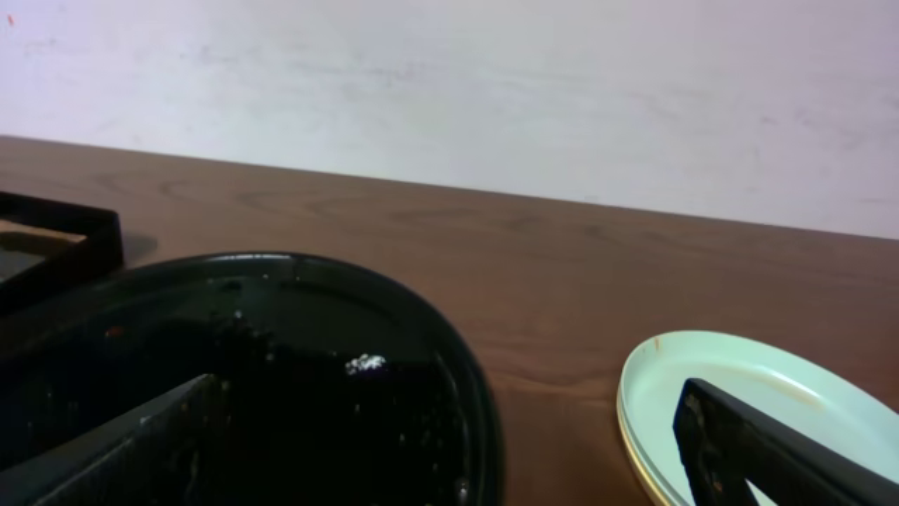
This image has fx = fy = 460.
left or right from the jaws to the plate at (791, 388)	Right.
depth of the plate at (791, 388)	31.9 centimetres.
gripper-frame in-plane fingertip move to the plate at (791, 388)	24.4 centimetres to the right, 15.0 centimetres down.
